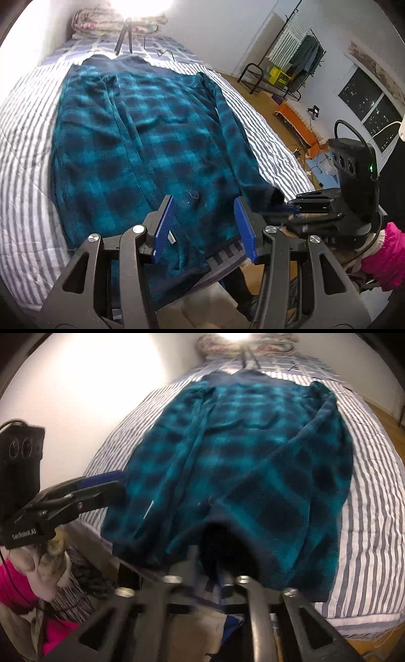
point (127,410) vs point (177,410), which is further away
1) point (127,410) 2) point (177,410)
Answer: 1) point (127,410)
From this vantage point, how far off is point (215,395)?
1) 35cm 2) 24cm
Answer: 1) 35cm
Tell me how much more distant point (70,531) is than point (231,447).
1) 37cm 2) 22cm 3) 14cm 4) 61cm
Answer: 3) 14cm
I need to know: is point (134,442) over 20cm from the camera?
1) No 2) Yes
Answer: 2) Yes
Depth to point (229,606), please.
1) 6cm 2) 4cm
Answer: 1) 6cm
